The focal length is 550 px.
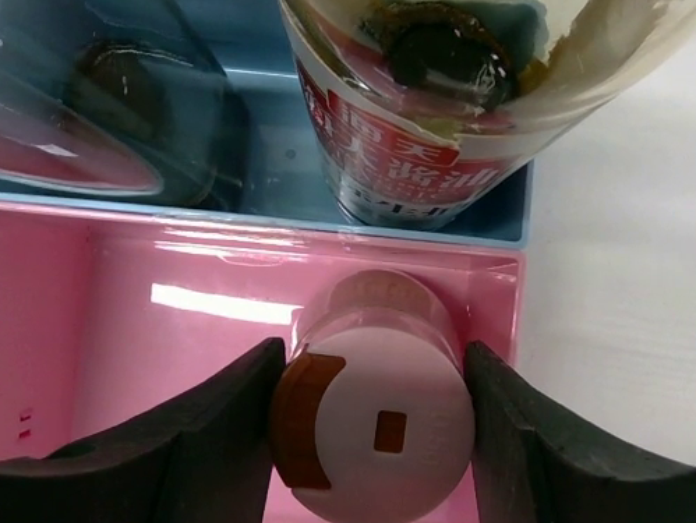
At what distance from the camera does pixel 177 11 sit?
7.21 inches

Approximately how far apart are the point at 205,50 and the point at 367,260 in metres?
0.098

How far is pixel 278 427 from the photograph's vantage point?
0.112m

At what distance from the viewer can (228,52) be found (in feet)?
0.718

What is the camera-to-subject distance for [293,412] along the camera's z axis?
0.364 ft

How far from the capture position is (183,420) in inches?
3.59

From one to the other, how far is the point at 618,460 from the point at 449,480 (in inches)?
1.97

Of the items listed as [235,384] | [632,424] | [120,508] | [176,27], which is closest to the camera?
[120,508]

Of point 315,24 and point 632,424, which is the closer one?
point 315,24

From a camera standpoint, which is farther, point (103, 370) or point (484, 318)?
point (103, 370)

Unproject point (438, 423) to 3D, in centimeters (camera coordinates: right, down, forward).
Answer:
(1.9, 3.3, 10.9)

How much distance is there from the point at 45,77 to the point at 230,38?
0.214 feet

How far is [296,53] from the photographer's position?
9.2 centimetres

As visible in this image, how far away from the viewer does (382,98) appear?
0.256 feet

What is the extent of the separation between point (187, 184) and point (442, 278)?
108 millimetres

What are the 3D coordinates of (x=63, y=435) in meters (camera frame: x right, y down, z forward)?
(-0.112, 0.069, 0.222)

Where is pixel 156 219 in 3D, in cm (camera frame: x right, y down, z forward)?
(-5.5, -1.2, 16.4)

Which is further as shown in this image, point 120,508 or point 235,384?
point 235,384

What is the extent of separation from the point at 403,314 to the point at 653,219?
169 mm

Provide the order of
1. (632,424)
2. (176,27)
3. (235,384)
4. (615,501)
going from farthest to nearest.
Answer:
(632,424) → (176,27) → (235,384) → (615,501)

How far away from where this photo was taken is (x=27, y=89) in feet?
0.554

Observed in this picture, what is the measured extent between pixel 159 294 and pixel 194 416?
0.486ft

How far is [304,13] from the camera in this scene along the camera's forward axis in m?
0.074
